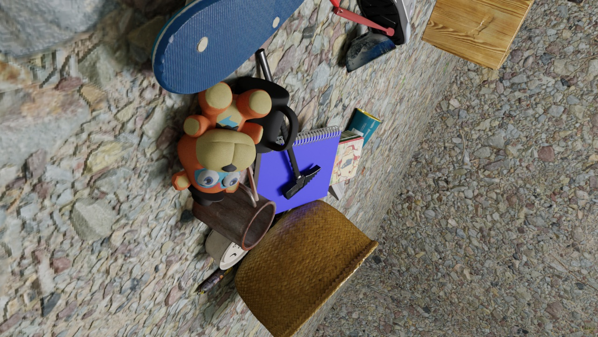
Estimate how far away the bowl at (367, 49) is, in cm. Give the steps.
Opposite edges: (346, 69), (394, 43)
Physical size across the line of sight: about 11.7 cm
Size in the image = sqrt((394 - 346)^2 + (69 - 43)^2) = 55 px
Focal length: about 430 px
Distance = focal length * physical size / size in the image = 430 * 11.7 / 55 = 91.5 cm
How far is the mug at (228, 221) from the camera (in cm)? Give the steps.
Opposite edges: (195, 201), (258, 242)
Physical size across the line of sight: about 12.1 cm
Size in the image = sqrt((258 - 195)^2 + (242 - 201)^2) = 75 px
Distance = focal length * physical size / size in the image = 430 * 12.1 / 75 = 69.4 cm
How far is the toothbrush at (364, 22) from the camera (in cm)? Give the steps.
Opposite edges: (333, 9), (394, 33)
Physical size across the line of sight: about 12.9 cm
Size in the image = sqrt((394 - 333)^2 + (33 - 9)^2) = 66 px
Distance = focal length * physical size / size in the image = 430 * 12.9 / 66 = 84.0 cm
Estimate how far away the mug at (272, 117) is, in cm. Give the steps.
Opposite edges: (255, 77), (283, 151)
Physical size across the line of sight: about 11.5 cm
Size in the image = sqrt((283 - 255)^2 + (151 - 77)^2) = 79 px
Distance = focal length * physical size / size in the image = 430 * 11.5 / 79 = 62.6 cm
